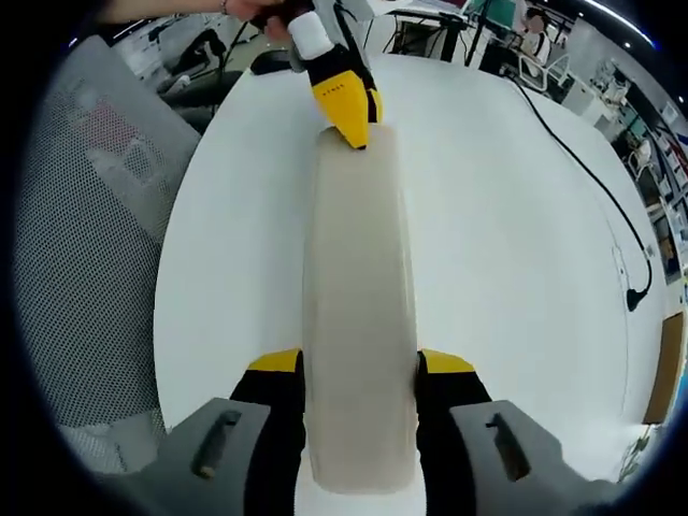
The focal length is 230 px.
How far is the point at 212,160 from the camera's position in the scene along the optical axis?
203 millimetres

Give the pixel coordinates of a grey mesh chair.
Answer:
[97, 215]

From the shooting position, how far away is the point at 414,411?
83mm

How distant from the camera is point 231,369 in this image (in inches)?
5.04

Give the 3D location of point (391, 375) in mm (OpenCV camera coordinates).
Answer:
(16, 56, 90)

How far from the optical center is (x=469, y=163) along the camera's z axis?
20.2cm

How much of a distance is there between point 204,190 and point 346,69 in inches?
6.88

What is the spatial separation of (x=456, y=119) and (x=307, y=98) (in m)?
0.194

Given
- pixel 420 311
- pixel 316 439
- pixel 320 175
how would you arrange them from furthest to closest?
pixel 420 311 → pixel 320 175 → pixel 316 439

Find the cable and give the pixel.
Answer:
[602,183]

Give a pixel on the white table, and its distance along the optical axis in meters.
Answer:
(505, 269), 0.159 meters

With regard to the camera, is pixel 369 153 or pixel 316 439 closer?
pixel 316 439

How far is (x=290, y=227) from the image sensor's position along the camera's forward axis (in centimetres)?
17.0

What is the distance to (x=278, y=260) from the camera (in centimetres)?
16.0

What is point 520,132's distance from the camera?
24.1cm

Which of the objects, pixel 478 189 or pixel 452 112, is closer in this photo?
pixel 478 189

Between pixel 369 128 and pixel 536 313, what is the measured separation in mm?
201

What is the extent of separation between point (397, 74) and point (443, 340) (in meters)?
0.374

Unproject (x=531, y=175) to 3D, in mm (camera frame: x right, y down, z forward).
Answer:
(215, -93, 205)

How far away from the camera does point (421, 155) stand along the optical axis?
0.666 feet
